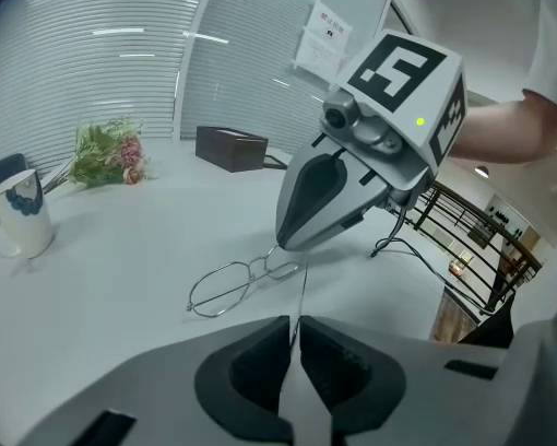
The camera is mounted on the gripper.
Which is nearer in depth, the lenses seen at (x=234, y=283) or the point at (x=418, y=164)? point at (x=418, y=164)
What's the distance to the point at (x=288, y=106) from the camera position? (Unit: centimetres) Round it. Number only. 89
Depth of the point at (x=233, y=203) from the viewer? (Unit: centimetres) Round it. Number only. 29
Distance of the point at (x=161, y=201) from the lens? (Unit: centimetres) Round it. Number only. 25
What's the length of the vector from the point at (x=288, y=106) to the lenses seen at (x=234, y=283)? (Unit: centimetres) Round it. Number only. 106
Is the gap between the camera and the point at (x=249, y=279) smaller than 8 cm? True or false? false
